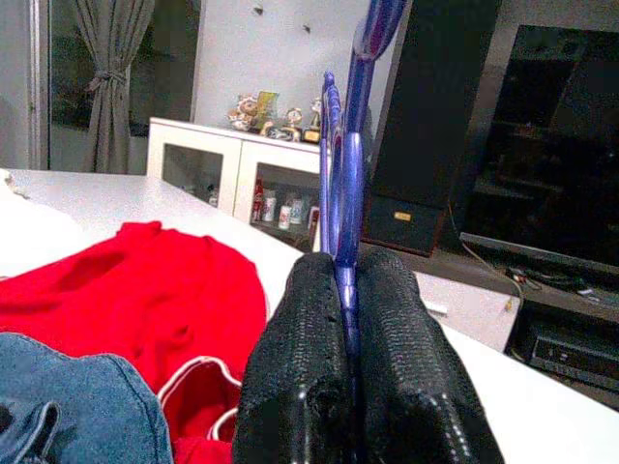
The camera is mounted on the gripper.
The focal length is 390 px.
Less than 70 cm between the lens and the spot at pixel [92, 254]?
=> Yes.
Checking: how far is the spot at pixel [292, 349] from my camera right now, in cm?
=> 6.1 cm from the camera.
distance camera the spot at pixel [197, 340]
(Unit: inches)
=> 14.9 in or so.
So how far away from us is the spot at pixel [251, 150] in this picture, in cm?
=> 133.3 cm from the camera.
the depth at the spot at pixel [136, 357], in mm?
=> Roughly 344 mm.
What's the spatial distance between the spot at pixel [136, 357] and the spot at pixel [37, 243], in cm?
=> Roughly 32.4 cm.
